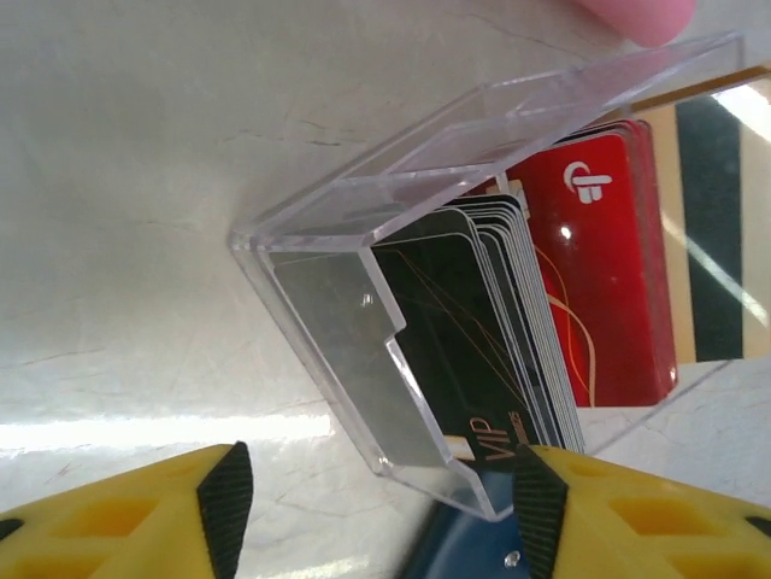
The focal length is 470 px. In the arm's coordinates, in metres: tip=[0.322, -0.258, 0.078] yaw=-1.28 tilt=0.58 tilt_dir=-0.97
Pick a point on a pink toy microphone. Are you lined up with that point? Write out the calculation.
Pink toy microphone: pixel (648, 23)
Going straight down, the gripper lands at: (274, 360)
Offset right in the image ~ 0.128 m
Offset up in the image ~ 0.101 m
Image right, in the arm's axes = (cos(yaw), sin(yaw)) = (cos(-1.28), sin(-1.28)) = (0.287, -0.958)
Image up, in the arm's axes = (-sin(yaw), cos(yaw)) = (0.958, 0.287)
Move = offset right * image right + offset up * image up = 0.128 * (0.287, -0.958) + 0.101 * (0.958, 0.287) = (0.133, -0.094) m
Target = tip + move = (0.322, -0.258) + (0.133, -0.094) = (0.455, -0.352) m
Length of the move = sqrt(0.133**2 + (-0.094)**2) = 0.163 m
Lined up (within 0.02 m)? 0.163 >= 0.02, so no
